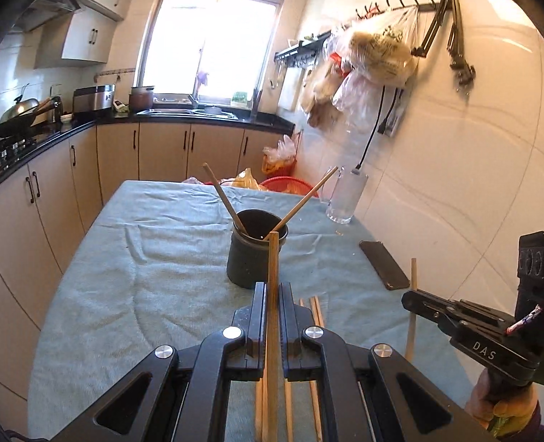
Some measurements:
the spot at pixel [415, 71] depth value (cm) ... 49.3
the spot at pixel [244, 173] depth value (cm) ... 93.0
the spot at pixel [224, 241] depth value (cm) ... 42.3
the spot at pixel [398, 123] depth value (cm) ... 60.4
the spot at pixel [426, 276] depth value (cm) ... 49.8
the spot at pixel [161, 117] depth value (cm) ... 120.1
